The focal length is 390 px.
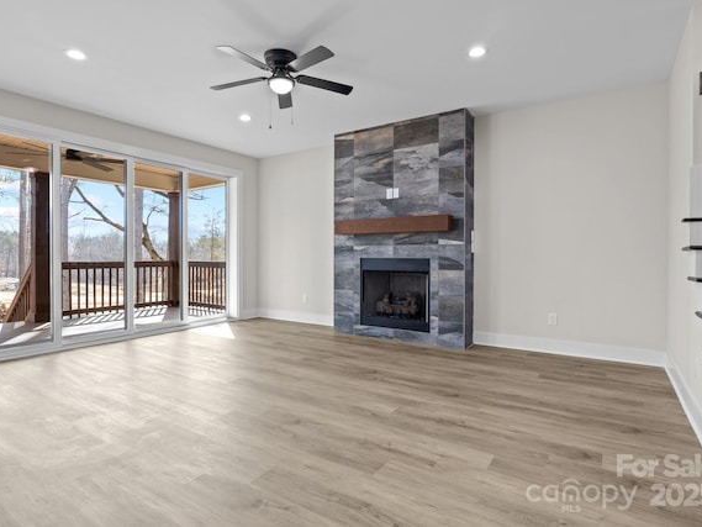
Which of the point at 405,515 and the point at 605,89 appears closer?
the point at 405,515

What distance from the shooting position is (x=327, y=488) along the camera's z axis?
1708mm

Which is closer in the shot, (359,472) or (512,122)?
(359,472)

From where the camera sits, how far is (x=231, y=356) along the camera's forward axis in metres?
4.00

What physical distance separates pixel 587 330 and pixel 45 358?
5.56 metres

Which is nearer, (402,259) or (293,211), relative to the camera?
(402,259)

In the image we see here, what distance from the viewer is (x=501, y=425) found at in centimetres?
235

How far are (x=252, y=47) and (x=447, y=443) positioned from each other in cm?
315

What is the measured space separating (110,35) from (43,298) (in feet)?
9.65

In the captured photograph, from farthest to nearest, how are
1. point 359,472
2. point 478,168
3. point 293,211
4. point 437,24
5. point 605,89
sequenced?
point 293,211 > point 478,168 > point 605,89 > point 437,24 > point 359,472

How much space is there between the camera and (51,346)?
4.17 meters

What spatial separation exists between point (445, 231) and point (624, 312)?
1917 millimetres

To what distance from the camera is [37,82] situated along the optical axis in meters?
3.61

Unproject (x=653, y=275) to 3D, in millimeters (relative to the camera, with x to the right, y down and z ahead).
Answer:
(2873, 117, 3675)

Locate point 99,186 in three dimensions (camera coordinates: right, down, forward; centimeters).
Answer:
(-310, -94, 473)

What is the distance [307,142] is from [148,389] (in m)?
3.93

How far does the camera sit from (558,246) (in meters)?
4.12

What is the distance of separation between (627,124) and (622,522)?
12.0 feet

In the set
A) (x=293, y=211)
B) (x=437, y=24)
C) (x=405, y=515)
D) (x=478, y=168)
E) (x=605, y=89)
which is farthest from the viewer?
(x=293, y=211)

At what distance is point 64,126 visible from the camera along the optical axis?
13.9 ft

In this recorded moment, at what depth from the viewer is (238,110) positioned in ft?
14.3

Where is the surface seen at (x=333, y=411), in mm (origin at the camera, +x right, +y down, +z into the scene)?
(-114, 982, 2556)

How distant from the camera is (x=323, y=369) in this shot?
3522 millimetres
